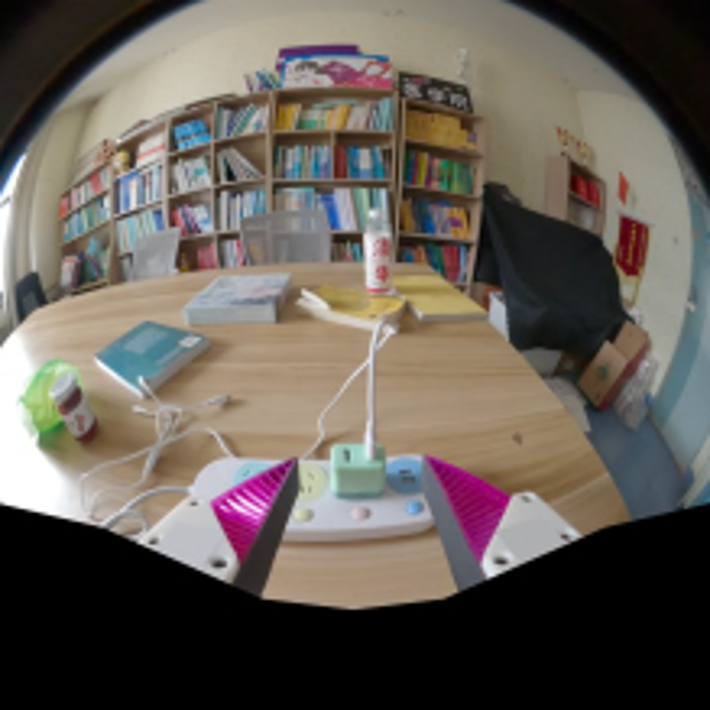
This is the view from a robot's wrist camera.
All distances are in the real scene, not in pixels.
The vector from pixel (x=238, y=432) to pixel (x=286, y=358) has a length of 166 millimetres.
Between pixel (x=238, y=432) and pixel (x=286, y=358), the one lying at greater depth is pixel (x=286, y=358).
Pixel (x=215, y=556) lies at a distance from pixel (x=212, y=478) of about 187 millimetres.
